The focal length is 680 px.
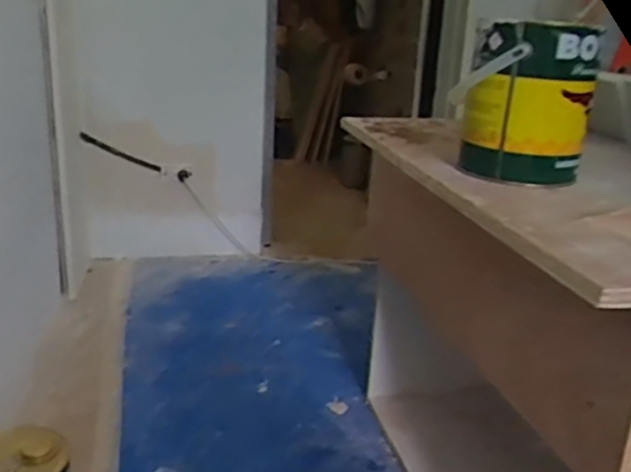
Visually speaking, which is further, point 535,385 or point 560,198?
point 560,198

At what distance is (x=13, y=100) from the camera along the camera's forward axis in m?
1.77

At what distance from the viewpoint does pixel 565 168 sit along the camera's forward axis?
2.901 feet

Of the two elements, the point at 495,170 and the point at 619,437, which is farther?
the point at 495,170

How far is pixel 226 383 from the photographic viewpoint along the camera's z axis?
1.62m

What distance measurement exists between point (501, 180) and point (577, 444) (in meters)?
0.34

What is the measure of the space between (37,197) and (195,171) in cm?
60.1

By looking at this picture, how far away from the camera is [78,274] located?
7.019 feet

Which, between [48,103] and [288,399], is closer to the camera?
[288,399]

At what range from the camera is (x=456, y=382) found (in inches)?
55.66

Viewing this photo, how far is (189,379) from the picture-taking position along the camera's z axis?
5.308 feet

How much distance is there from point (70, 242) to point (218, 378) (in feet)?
2.46

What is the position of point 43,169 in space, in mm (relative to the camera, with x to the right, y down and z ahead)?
(-764, -187, 1890)

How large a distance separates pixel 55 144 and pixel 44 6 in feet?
1.25

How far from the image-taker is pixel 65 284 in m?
2.02

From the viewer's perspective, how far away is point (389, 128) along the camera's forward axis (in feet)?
4.14

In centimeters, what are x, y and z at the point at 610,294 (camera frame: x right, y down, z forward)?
(24.2, 4.8, 55.6)

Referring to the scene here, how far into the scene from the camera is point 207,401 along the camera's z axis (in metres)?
1.53

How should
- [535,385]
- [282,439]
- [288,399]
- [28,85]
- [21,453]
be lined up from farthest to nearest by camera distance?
[28,85]
[288,399]
[282,439]
[21,453]
[535,385]

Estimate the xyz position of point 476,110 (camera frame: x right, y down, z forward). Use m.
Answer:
(0.209, -0.163, 0.882)

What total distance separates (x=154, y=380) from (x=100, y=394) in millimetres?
125

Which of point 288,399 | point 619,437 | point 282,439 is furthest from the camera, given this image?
point 288,399

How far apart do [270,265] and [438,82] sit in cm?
100.5
